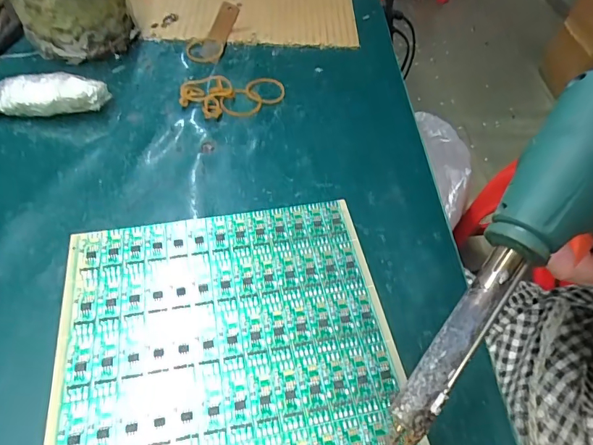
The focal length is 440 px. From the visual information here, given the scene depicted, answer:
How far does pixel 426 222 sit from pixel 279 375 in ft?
0.44

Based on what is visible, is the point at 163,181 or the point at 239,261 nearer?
the point at 239,261

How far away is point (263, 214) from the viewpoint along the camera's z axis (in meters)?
0.28

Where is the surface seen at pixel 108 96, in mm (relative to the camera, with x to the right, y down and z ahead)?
(-140, -94, 333)

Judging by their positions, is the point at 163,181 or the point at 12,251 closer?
the point at 12,251

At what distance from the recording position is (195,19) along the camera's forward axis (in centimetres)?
40.8

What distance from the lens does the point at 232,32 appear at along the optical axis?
40.3 cm

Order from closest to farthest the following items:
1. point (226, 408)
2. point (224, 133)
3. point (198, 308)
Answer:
point (226, 408) < point (198, 308) < point (224, 133)

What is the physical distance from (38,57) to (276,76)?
19.3 centimetres

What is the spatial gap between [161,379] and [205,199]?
0.375ft

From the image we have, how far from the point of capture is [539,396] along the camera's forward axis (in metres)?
0.26

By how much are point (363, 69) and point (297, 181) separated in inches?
5.91

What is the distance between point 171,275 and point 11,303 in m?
0.08

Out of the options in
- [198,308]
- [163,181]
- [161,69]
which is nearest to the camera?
[198,308]

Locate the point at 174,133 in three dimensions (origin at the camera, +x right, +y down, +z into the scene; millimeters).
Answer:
(-88, -64, 317)

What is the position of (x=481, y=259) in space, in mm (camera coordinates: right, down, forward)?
(447, 88, 1033)

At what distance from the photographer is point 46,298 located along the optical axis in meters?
0.24

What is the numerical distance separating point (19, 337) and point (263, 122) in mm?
207

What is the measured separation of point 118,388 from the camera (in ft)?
0.69

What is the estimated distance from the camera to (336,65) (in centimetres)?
37.9

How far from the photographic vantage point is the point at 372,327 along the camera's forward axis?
23.0 cm

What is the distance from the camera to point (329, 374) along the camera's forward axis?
0.706 ft

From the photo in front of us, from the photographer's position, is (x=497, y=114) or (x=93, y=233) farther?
(x=497, y=114)
